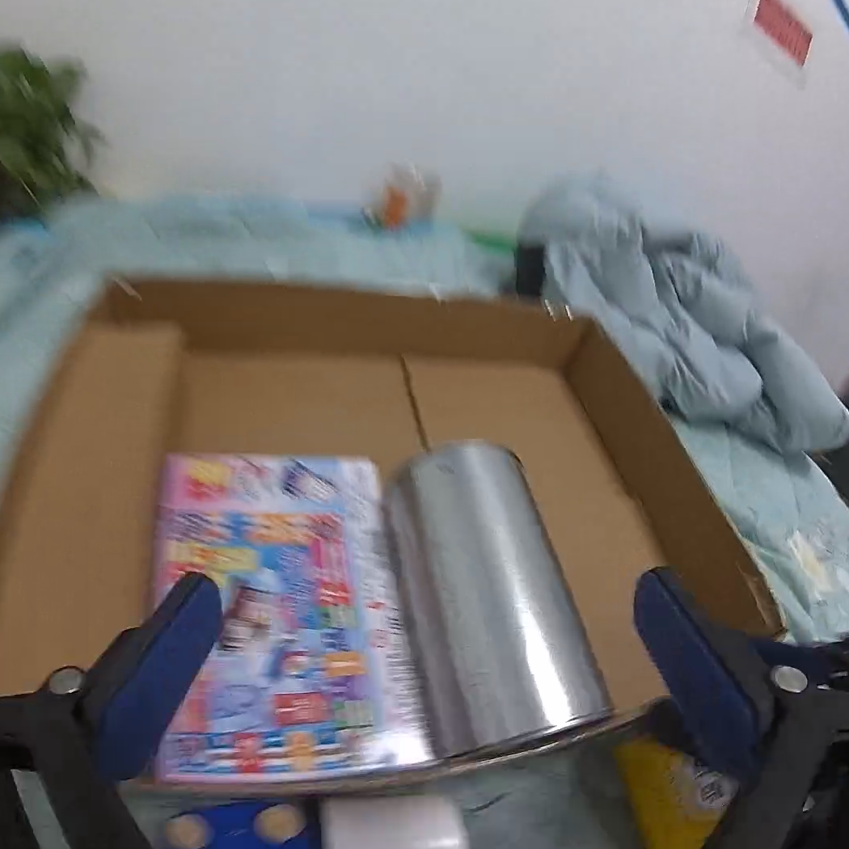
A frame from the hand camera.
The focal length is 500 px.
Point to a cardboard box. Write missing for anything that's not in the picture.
<660, 432>
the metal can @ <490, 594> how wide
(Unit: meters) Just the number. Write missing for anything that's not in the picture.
0.081
